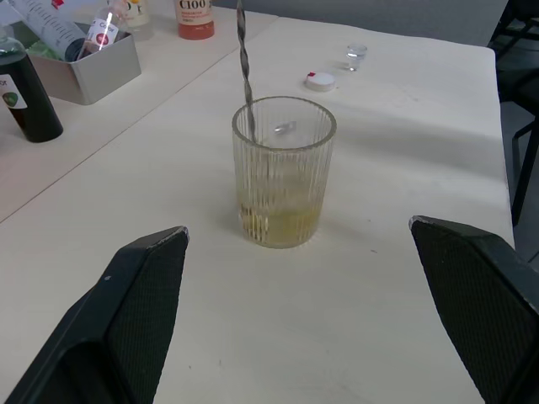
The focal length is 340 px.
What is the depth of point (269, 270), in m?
0.24
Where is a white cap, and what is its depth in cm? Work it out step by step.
Pixel: (320, 81)
Edges: (304, 82), (335, 82)
Apparent span = 335 - 304 = 31 px
True span ~ 4.2 cm
Depth = focal length * true span / apparent span = 340 * 4.2 / 31 = 46.1 cm
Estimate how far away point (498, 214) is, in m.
0.28
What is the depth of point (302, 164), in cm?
22.5
